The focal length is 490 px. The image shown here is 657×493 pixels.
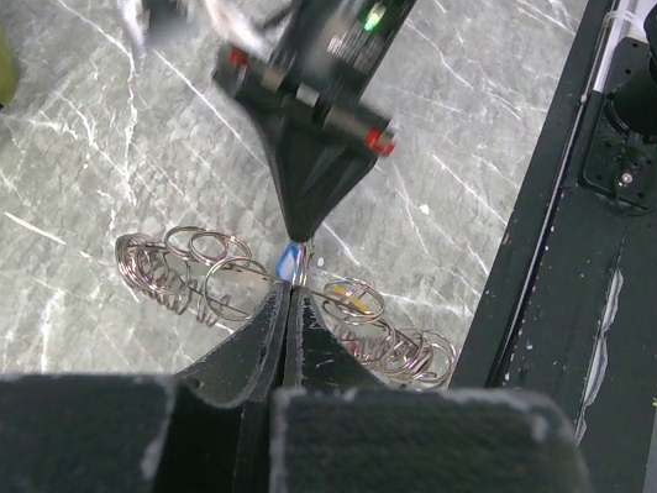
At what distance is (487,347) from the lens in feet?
1.300

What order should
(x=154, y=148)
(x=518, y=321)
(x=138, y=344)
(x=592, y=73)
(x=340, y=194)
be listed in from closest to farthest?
(x=340, y=194) < (x=138, y=344) < (x=518, y=321) < (x=154, y=148) < (x=592, y=73)

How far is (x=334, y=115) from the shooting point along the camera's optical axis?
261mm

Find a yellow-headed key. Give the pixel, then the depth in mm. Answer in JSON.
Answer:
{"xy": [351, 298], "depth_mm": 399}

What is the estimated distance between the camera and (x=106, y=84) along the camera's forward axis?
1.494 ft

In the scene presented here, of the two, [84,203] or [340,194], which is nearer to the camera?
[340,194]

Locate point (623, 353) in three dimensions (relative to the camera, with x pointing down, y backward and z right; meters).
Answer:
(0.087, -0.398, 0.239)

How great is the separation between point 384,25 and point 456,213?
8.62 inches

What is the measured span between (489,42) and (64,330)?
0.495m

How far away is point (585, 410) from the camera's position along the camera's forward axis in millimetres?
379

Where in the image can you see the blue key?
[285, 263]

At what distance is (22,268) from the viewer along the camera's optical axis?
0.385m

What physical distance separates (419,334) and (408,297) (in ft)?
0.103

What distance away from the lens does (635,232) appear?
0.440 metres

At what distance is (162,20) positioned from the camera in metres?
0.225

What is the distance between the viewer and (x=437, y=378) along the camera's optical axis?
0.383 metres

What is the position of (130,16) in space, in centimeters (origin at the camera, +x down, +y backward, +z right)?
(-10.7, -21.9, -9.2)

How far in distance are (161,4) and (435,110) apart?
1.033ft

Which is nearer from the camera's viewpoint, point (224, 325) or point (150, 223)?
point (224, 325)
